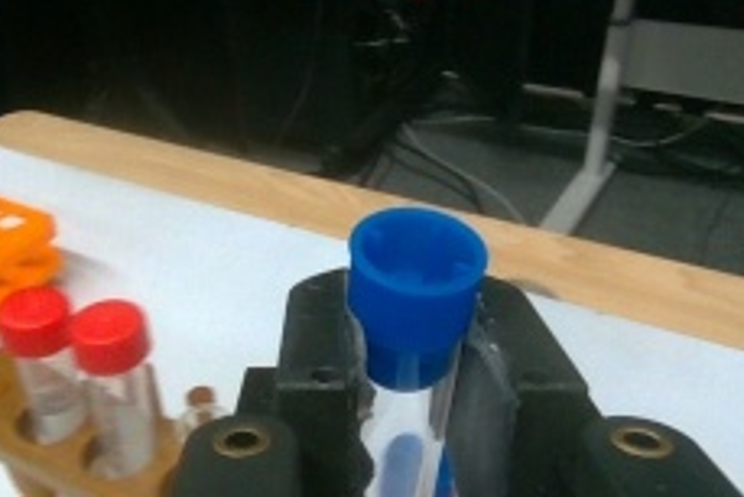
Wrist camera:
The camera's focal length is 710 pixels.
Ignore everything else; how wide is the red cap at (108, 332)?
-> 19 mm.
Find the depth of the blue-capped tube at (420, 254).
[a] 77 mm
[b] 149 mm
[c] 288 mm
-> [a] 77 mm
